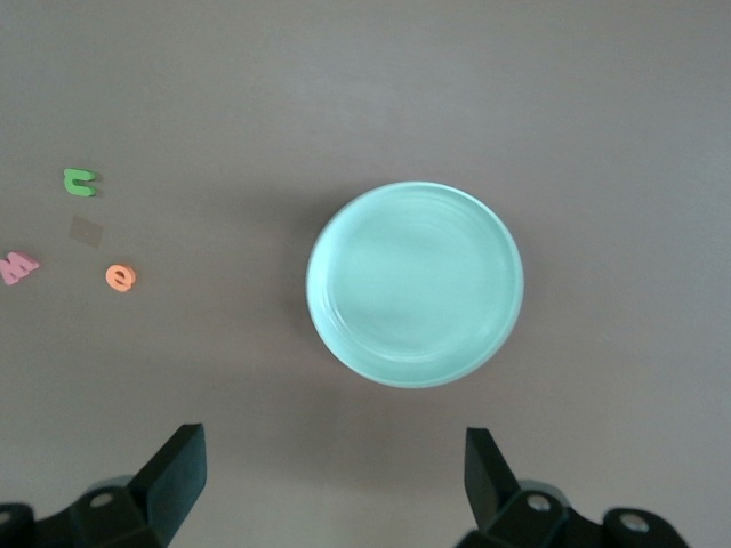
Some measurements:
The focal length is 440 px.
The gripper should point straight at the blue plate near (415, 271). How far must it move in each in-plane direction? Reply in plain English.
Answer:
Roughly 59 mm right and 33 mm up.
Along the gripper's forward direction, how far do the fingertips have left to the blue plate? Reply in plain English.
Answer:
269 mm forward.
